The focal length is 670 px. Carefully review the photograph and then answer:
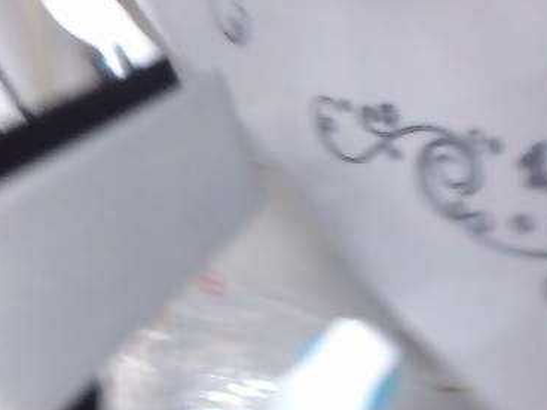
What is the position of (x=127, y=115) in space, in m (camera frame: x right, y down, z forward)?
(-0.017, -0.011, 0.081)

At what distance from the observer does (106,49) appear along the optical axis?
0.200m

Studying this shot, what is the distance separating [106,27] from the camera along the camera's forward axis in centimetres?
20.3

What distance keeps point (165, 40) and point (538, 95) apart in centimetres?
11.2

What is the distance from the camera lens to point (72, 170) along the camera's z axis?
0.226 ft

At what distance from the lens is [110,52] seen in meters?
0.200

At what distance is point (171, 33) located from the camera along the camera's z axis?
179 mm

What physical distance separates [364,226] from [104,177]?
0.077 meters

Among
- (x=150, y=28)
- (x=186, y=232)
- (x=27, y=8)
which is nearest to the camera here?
(x=186, y=232)

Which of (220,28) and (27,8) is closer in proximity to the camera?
(220,28)

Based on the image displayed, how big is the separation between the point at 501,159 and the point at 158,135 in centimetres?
5.4

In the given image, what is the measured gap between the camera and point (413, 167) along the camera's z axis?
0.122 metres

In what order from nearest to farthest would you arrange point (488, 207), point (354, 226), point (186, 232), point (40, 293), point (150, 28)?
point (40, 293)
point (186, 232)
point (488, 207)
point (354, 226)
point (150, 28)

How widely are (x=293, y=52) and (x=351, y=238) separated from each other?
0.040 meters

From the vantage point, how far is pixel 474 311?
0.402 feet

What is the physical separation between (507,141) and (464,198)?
14 mm

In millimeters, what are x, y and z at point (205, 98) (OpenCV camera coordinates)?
(-9, -15, 95)

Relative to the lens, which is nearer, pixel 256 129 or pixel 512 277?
pixel 512 277

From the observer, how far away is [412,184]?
124 millimetres

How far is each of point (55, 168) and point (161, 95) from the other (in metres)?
0.025

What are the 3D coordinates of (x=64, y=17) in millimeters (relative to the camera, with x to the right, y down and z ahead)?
(-61, -55, 203)

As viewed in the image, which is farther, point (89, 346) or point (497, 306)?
point (497, 306)

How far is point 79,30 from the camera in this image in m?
0.202
